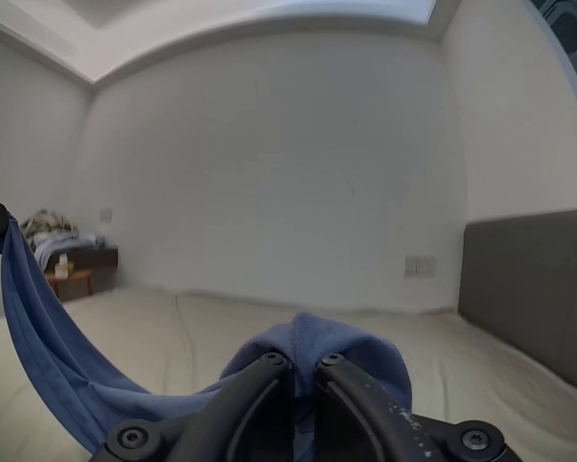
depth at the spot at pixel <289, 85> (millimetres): 1274
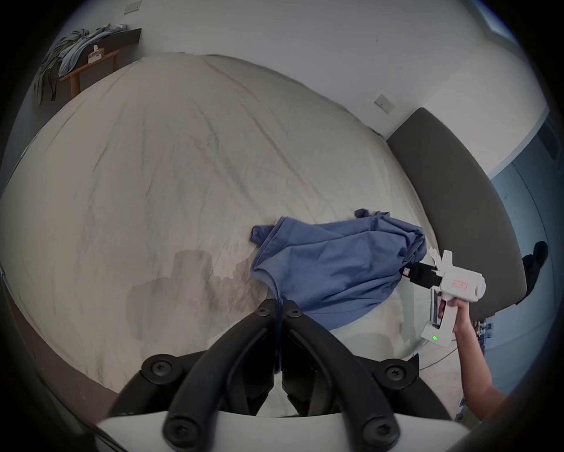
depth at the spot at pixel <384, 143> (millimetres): 1097
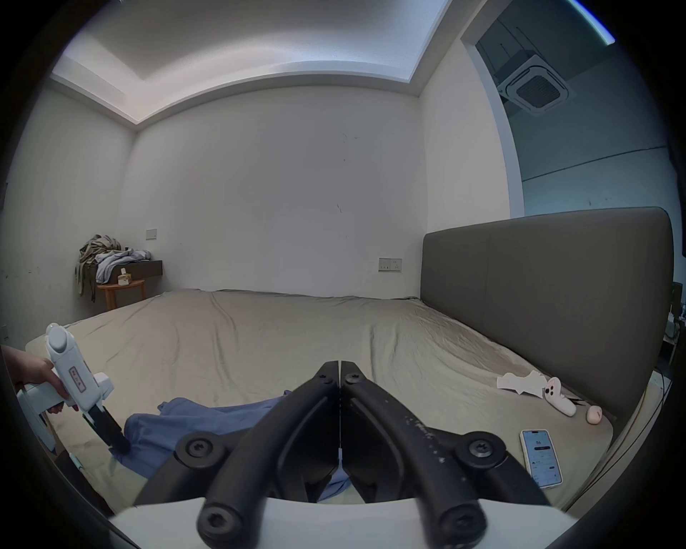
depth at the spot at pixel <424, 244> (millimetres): 1407
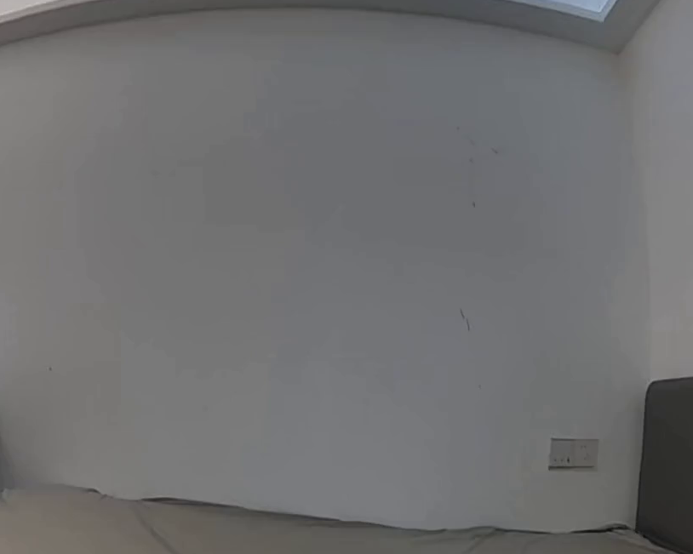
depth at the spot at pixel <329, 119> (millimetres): 1660
